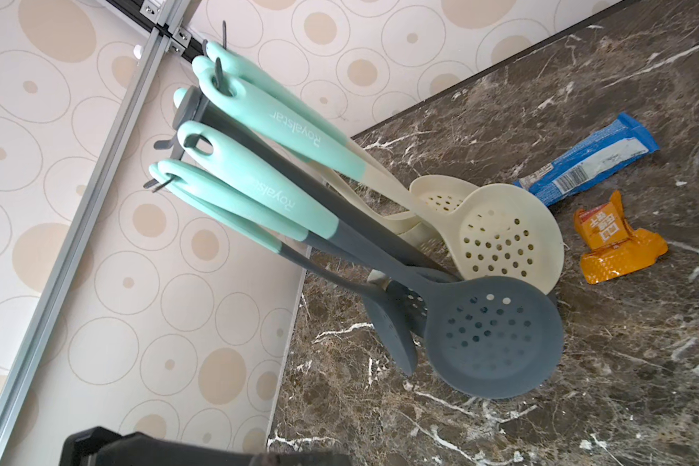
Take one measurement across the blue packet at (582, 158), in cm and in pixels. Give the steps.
True span ≈ 4.6 cm
Edges: (574, 146), (597, 182)
Span in pixels = sqrt((597 - 574)^2 + (182 - 146)^2) = 43 px
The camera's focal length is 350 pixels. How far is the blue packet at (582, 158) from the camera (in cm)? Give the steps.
Depth = focal length * true span / span in pixels = 350 * 4.6 / 43 = 37.4 cm
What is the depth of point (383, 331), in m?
0.370
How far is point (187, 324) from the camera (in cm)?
67.7
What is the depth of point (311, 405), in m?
0.625
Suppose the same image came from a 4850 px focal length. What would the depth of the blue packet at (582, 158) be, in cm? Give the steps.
Depth = focal length * true span / span in pixels = 4850 * 4.6 / 43 = 518.8 cm
